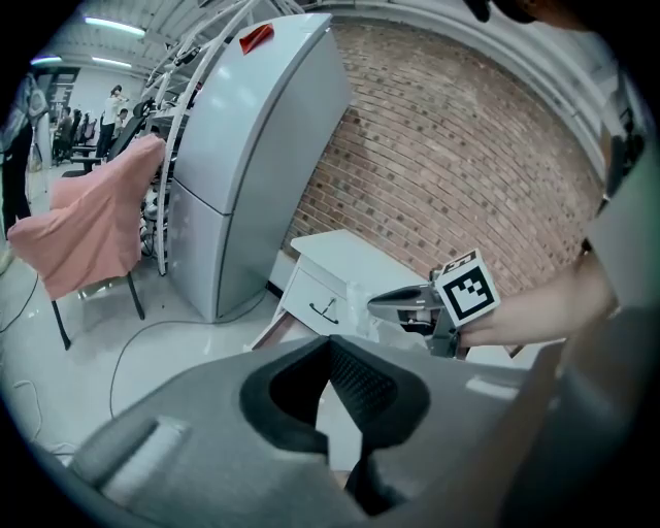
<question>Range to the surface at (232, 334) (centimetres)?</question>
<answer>82 cm.</answer>
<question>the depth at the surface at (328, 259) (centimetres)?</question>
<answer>47 cm.</answer>
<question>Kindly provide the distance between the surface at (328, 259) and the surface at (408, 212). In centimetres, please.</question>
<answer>70 cm.</answer>
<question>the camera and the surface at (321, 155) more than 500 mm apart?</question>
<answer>Yep.</answer>
